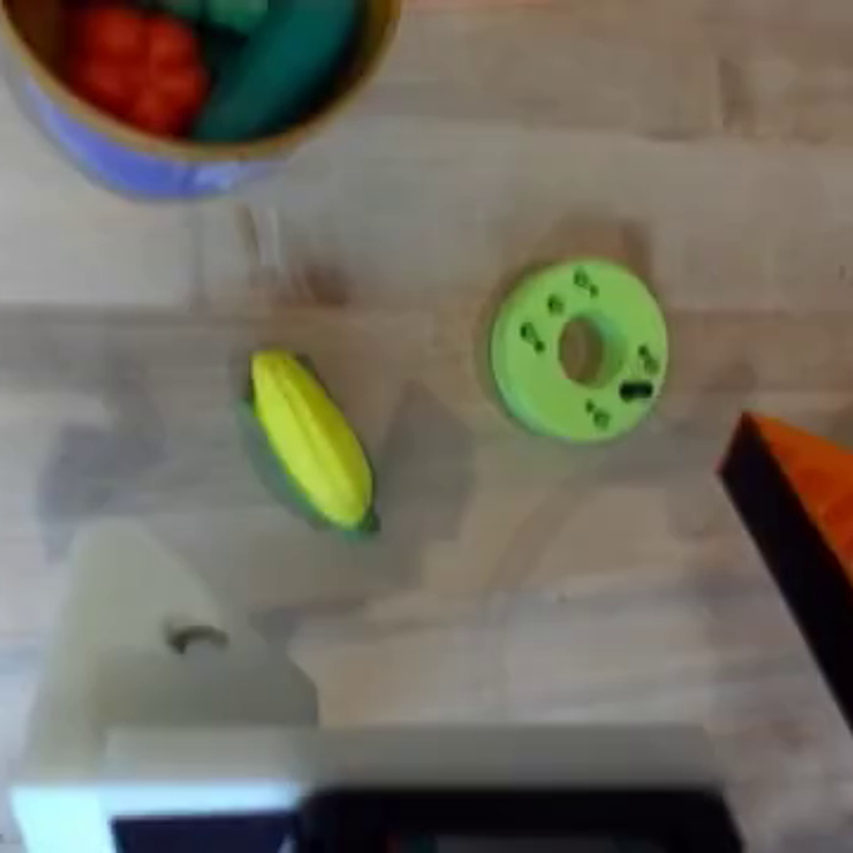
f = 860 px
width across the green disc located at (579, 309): 8.9 centimetres
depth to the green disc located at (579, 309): 41.7 centimetres
